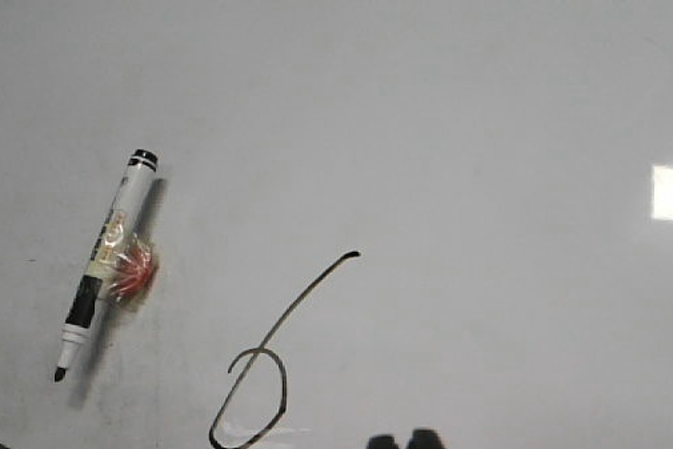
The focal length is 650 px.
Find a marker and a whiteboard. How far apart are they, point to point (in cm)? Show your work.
Marker: pixel (136, 183), depth ≈ 38.5 cm
Whiteboard: pixel (613, 367), depth ≈ 25.6 cm
Gap across the image ≈ 25.7 cm
Depth gap = 38.5 − 25.6 = 12.9 cm
Total distance = √(gap across the image² + depth gap²) = √(25.7² + 12.9²) = 28.8 cm
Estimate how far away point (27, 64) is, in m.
0.54
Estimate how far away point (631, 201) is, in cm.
27.8
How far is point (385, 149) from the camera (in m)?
0.34
